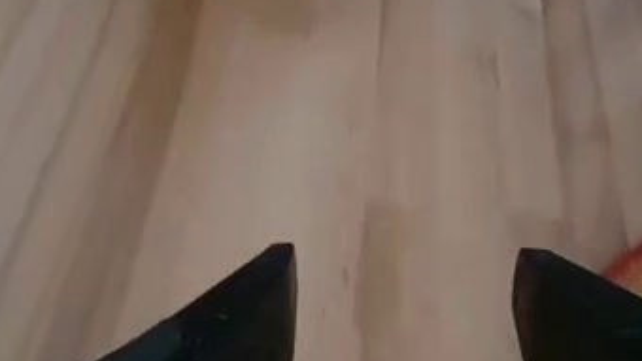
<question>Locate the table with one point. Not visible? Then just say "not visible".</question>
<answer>(x=459, y=108)</answer>
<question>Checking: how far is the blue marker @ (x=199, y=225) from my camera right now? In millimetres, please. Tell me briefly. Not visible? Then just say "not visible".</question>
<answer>not visible</answer>
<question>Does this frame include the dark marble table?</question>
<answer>Nope</answer>
